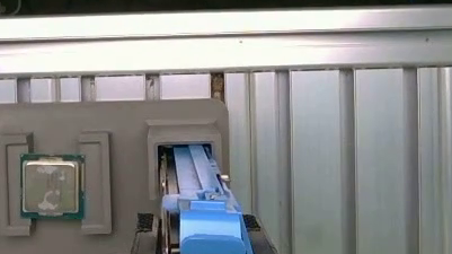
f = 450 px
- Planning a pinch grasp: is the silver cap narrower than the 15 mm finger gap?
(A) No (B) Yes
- (A)
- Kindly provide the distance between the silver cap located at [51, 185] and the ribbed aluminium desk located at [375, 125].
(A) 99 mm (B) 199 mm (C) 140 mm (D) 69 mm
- (B)
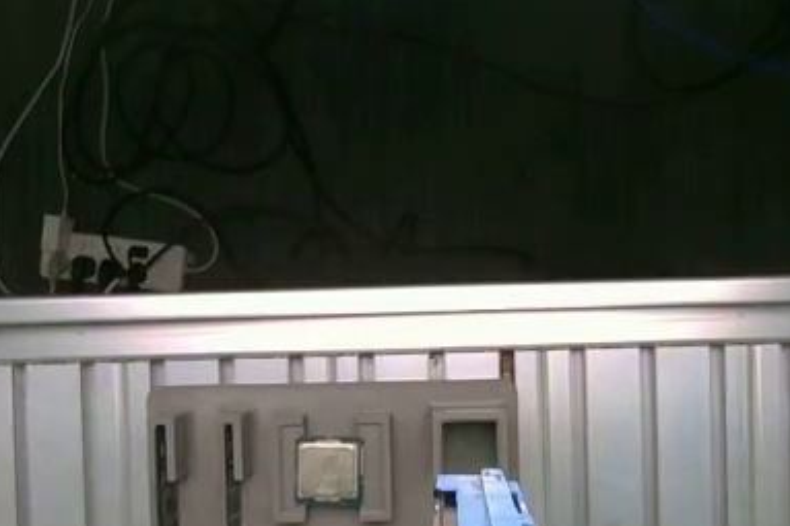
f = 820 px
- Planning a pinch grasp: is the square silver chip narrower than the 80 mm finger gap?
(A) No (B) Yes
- (B)
